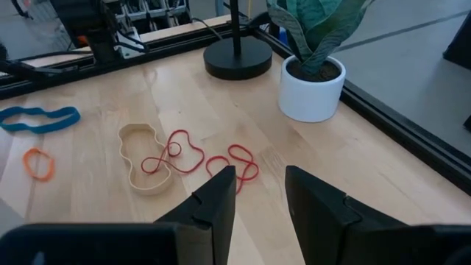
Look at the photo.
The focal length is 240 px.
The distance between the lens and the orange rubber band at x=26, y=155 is 14.6 inches.
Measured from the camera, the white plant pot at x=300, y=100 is 14.2 inches away.
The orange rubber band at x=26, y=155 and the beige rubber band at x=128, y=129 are 6.2 inches apart.
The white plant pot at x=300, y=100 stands 2.7 inches high.
